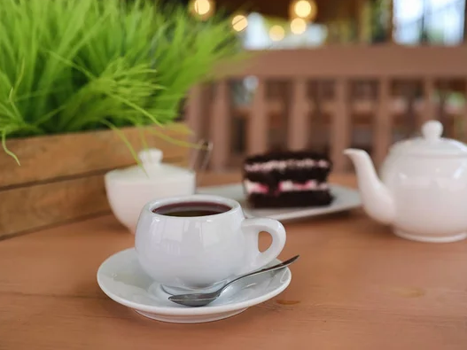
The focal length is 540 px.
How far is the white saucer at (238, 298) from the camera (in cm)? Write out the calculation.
Opposite edges: (97, 271), (280, 293)
Actual size ≈ 17.1 cm
Apparent size = √((280 - 97)² + (293 - 271)²) = 184 px
Depth = focal length · actual size / apparent size = 540 · 17.1 / 184 = 50.2 cm
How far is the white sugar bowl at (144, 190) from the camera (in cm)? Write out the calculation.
Opposite edges: (118, 220), (193, 171)
Actual size ≈ 12.7 cm
Apparent size = √((193 - 118)² + (220 - 171)²) = 90 px
Depth = focal length · actual size / apparent size = 540 · 12.7 / 90 = 76.2 cm
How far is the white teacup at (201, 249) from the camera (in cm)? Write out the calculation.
Opposite edges: (134, 241), (286, 241)
Actual size ≈ 14.1 cm
Apparent size = 286 - 134 = 152 px
Depth = focal length · actual size / apparent size = 540 · 14.1 / 152 = 50.1 cm
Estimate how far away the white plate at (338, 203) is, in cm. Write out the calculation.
Opposite edges: (196, 192), (359, 195)
Actual size ≈ 26.7 cm
Apparent size = √((359 - 196)² + (195 - 192)²) = 163 px
Depth = focal length · actual size / apparent size = 540 · 26.7 / 163 = 88.5 cm
